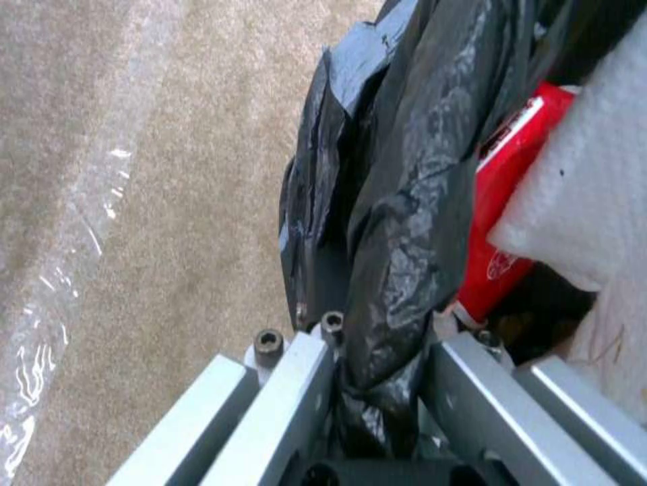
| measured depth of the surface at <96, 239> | 14.5 inches |
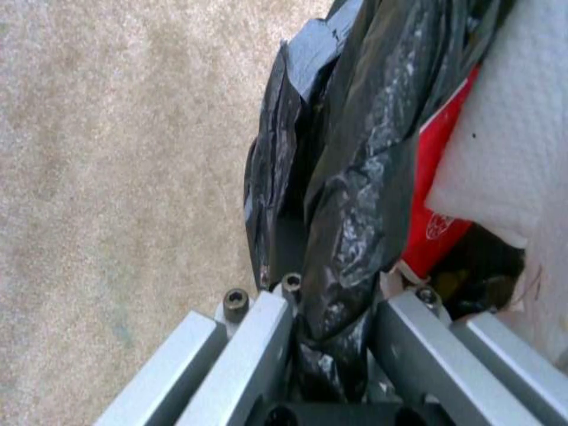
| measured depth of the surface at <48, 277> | 11.8 inches |
